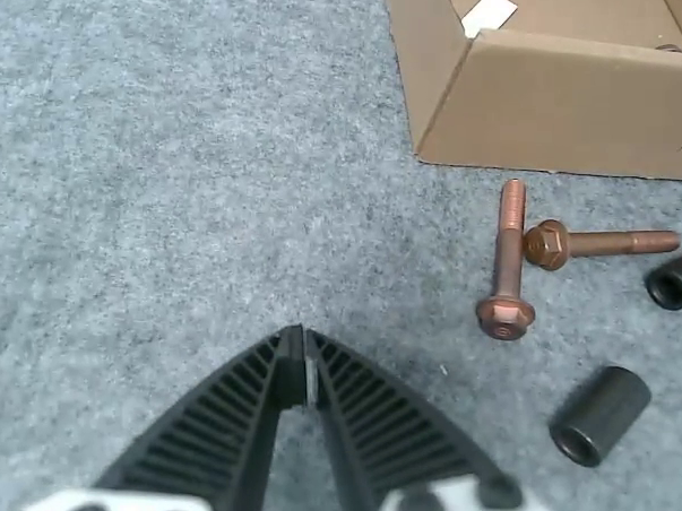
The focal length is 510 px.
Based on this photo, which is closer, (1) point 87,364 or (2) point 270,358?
(2) point 270,358

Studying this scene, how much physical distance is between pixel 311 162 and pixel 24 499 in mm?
154

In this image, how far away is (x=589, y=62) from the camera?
0.183 metres

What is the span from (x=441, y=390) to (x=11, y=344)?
0.145 metres

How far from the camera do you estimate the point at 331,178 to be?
0.715ft

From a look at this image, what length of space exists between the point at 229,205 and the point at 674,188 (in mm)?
216

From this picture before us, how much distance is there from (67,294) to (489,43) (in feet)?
0.551

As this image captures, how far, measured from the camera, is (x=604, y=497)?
7.04 inches

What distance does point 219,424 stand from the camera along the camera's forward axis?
0.313 feet

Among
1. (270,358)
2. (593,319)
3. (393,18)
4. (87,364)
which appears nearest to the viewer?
(270,358)

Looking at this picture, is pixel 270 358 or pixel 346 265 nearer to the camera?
pixel 270 358

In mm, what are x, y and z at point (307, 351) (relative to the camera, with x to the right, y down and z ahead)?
(-8, 23, 122)

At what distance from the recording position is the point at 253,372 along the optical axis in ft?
0.367

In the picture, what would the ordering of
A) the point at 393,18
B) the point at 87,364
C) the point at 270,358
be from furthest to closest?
1. the point at 393,18
2. the point at 87,364
3. the point at 270,358

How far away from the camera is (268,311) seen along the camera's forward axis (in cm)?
18.6

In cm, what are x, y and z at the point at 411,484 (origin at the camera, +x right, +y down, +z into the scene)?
(1.1, 3.6, 8.1)

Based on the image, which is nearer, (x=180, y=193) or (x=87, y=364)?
(x=87, y=364)

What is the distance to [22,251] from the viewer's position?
0.179 meters

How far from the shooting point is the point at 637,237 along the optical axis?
222 millimetres

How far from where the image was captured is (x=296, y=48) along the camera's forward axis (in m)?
0.250

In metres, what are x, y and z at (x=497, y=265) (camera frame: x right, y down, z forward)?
(0.063, 0.004, 0.206)

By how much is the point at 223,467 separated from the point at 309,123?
0.172 metres

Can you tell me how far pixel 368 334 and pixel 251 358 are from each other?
0.256ft
